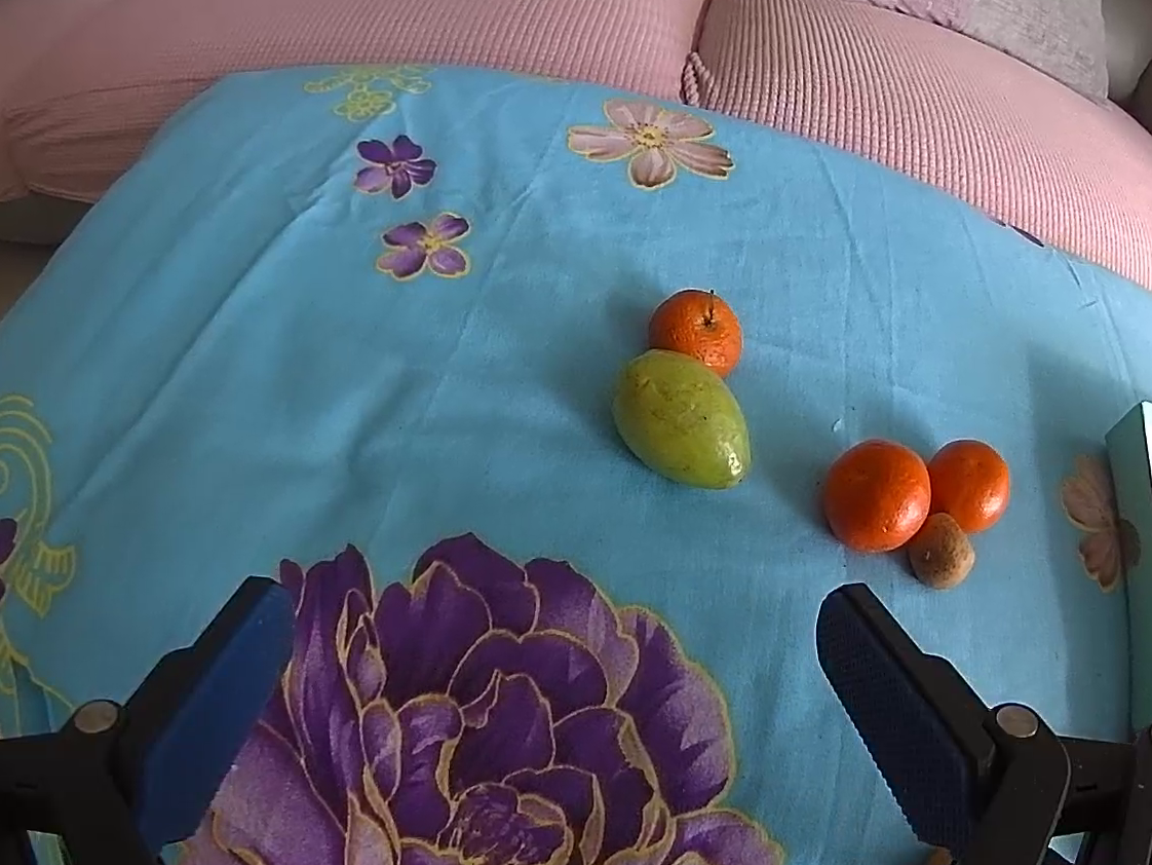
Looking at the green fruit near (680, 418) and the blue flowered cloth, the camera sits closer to the blue flowered cloth.
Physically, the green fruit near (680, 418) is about 53 mm in length.
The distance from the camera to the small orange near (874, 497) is 186 mm.
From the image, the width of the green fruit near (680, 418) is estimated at 37 mm.
